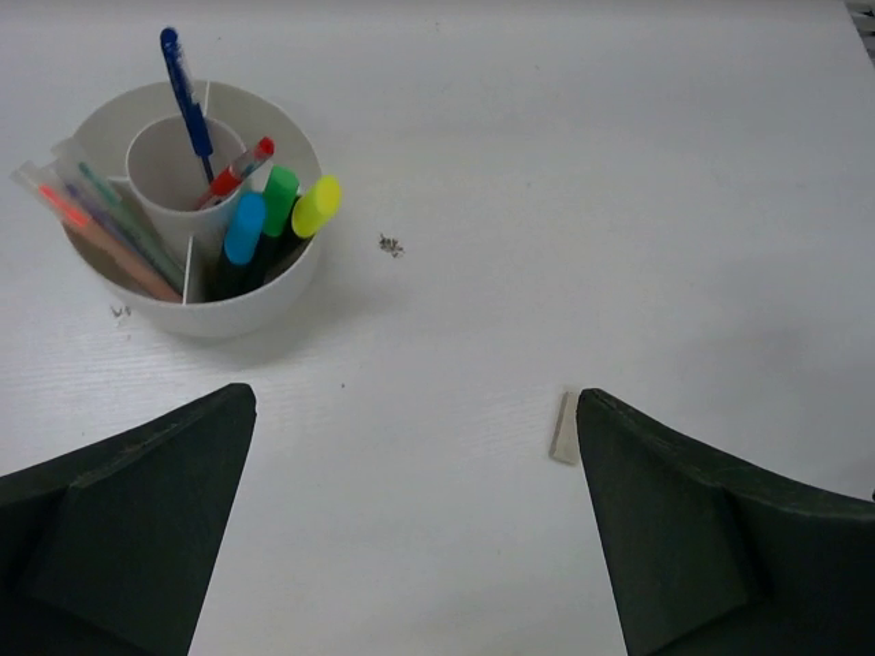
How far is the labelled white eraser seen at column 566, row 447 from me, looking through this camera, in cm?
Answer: About 40.8 cm.
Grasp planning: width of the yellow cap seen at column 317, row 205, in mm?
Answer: About 20 mm.
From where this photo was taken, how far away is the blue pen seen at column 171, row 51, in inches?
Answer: Estimated at 10.2 in.
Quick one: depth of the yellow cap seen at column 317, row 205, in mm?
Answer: It's 284 mm away.
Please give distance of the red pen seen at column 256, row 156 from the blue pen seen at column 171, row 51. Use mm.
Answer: approx 68 mm
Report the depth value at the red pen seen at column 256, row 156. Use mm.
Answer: Maybe 259 mm.
